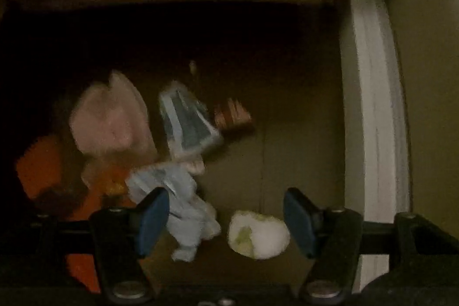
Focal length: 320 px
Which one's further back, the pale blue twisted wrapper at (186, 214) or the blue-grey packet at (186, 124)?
the blue-grey packet

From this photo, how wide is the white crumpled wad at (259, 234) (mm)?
59 mm

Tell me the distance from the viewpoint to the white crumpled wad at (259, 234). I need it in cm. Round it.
38 cm

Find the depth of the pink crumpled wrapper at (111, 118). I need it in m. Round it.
0.41 m

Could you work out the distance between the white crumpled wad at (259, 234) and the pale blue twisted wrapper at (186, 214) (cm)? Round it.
10 cm

